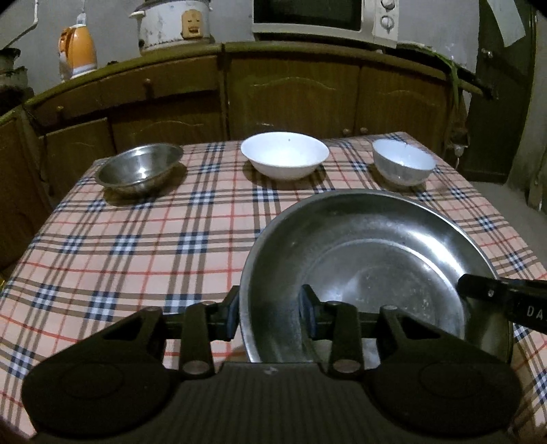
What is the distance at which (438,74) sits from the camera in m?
0.565

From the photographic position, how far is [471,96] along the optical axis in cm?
103.7

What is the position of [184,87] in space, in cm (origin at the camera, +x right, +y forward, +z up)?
(-24.1, 58.8, 39.7)

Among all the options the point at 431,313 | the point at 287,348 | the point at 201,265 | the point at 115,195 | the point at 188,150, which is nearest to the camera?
the point at 287,348

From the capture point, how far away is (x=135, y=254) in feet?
0.982

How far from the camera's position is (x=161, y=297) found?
253 mm

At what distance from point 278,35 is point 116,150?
636 millimetres

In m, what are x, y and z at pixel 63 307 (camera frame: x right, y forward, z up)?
(-0.254, 0.221, -0.091)

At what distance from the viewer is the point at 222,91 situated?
0.630 meters

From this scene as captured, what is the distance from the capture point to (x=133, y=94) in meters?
0.574

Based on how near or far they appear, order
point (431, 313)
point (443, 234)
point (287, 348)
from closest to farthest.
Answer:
point (287, 348) → point (431, 313) → point (443, 234)

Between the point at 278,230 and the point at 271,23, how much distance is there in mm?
716

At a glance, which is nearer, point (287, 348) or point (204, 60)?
point (287, 348)

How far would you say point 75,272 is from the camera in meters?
0.263

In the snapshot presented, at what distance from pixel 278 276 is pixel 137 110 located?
73.2cm

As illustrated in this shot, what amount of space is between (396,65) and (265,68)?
386mm

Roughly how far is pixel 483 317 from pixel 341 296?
122mm

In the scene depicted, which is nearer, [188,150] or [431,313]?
[431,313]

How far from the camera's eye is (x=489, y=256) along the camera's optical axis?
0.294m

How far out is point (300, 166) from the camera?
0.375 meters

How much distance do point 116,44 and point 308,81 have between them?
0.775 m

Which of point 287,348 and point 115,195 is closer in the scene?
point 287,348

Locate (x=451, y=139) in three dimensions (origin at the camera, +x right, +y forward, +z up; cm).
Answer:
(77.8, 86.0, 40.6)
